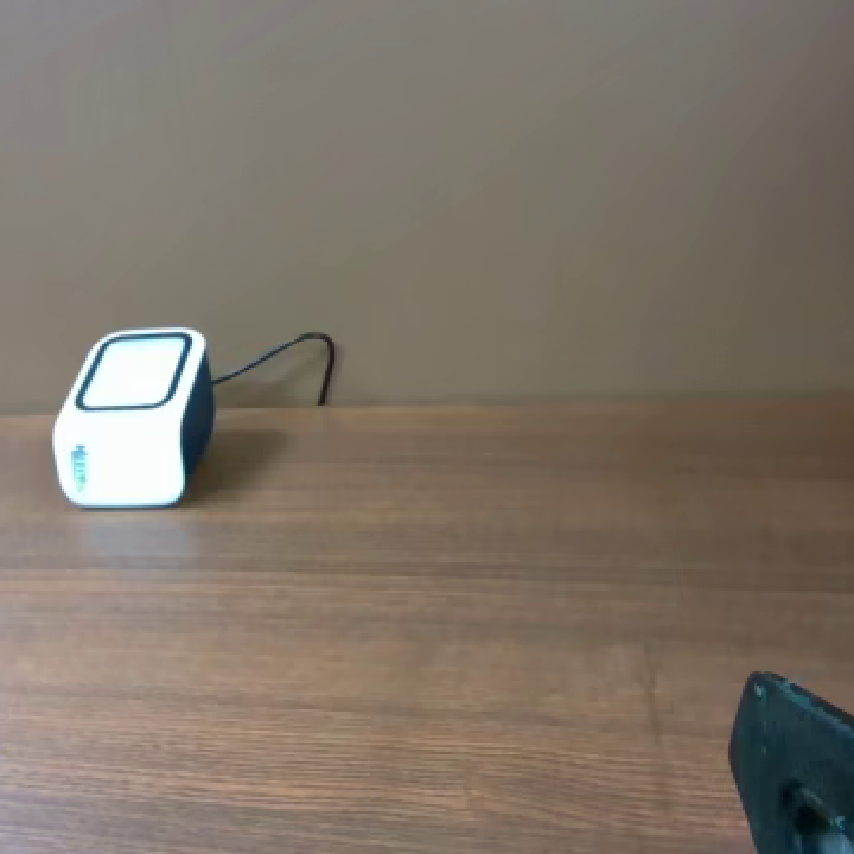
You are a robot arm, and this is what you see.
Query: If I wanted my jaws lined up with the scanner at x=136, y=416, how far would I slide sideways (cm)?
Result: 15.2 cm left
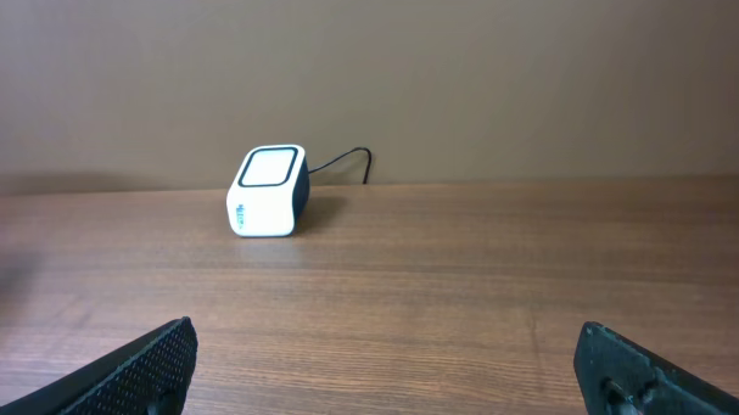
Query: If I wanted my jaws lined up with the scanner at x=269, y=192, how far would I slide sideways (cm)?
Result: 15.1 cm left
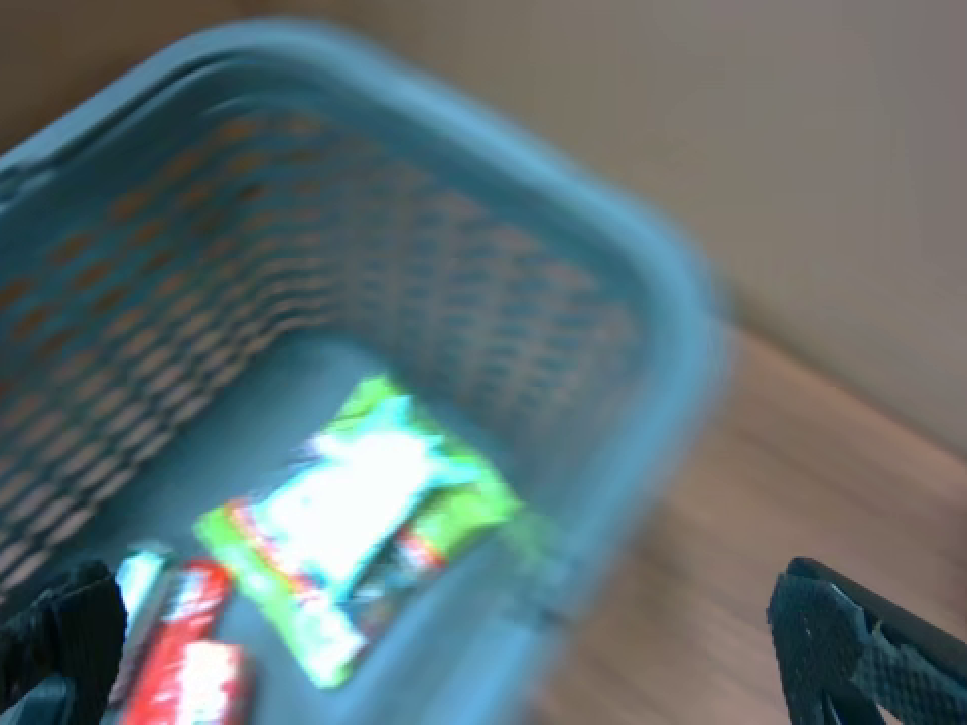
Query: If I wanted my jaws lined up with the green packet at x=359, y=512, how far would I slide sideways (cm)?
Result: 5.8 cm left
